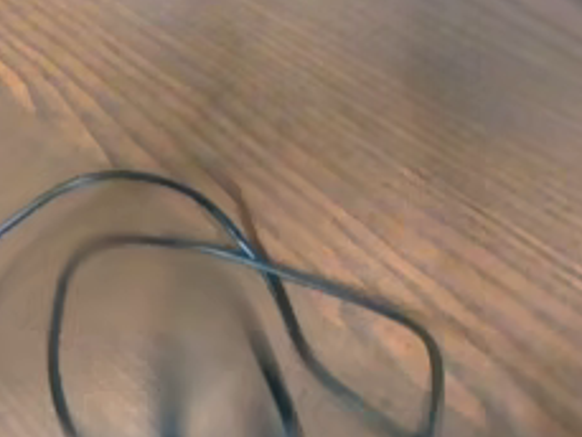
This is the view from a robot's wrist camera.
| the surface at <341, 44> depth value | 50.0 cm |
